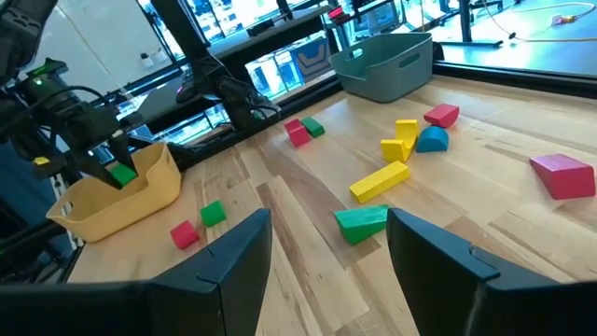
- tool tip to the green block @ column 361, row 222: 207 mm
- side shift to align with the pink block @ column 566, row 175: Right: 218 mm
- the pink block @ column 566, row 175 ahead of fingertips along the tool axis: 149 mm
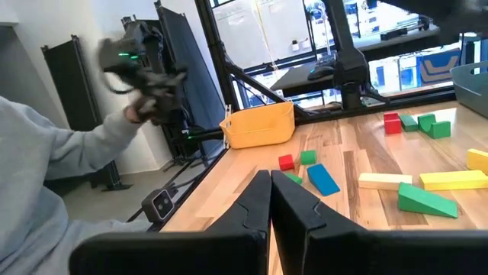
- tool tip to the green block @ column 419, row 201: 296 mm
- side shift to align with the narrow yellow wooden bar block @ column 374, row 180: Right: 182 mm
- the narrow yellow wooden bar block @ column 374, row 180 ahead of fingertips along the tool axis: 241 mm
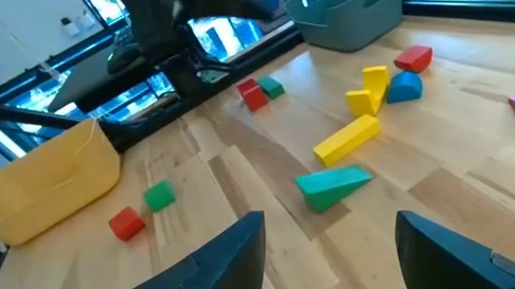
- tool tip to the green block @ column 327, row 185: 195 mm
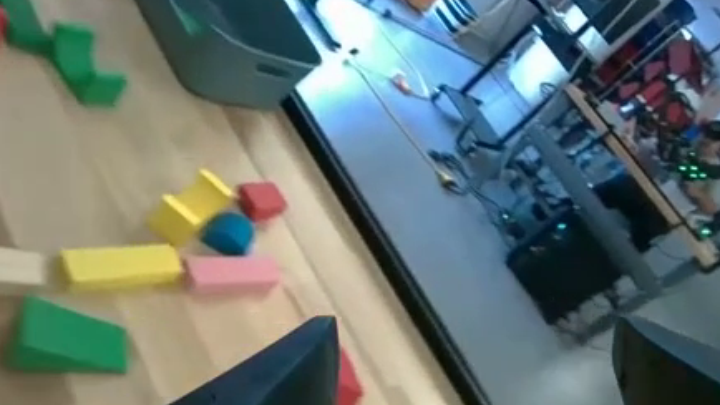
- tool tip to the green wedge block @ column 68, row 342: 278 mm
